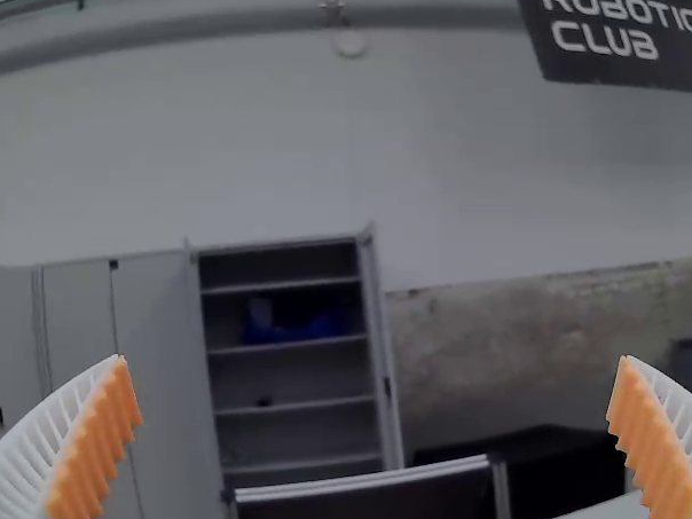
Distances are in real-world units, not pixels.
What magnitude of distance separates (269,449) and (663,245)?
3.237 meters

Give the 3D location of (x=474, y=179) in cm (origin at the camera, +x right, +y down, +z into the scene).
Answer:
(86.9, -54.6, 419.6)

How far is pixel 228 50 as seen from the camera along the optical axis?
162.10 inches

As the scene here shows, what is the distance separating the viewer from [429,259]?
4.070 m

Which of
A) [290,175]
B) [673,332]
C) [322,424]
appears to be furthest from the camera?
[673,332]

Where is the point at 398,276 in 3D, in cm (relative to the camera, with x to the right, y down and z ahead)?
(33.1, 10.9, 402.4)

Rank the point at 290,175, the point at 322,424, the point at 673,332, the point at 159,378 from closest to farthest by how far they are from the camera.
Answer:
the point at 159,378 → the point at 322,424 → the point at 290,175 → the point at 673,332

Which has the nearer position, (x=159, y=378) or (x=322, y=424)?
(x=159, y=378)

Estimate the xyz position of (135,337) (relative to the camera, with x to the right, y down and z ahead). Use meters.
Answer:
(-1.186, 0.430, 3.338)

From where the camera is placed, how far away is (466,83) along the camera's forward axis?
14.153 feet

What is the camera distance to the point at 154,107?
12.956ft

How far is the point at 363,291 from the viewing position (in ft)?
11.771

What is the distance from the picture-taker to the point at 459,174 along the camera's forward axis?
13.714 ft

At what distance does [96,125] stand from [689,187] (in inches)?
178.60

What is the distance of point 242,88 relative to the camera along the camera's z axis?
406.6 cm

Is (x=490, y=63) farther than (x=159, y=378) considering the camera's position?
Yes

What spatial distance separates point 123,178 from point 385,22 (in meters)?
2.170

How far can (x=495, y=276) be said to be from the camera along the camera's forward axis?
13.566 ft

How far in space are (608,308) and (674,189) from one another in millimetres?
1182

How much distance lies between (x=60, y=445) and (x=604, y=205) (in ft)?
15.405

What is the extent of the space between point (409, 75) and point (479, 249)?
4.309 ft

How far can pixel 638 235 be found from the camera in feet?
14.217
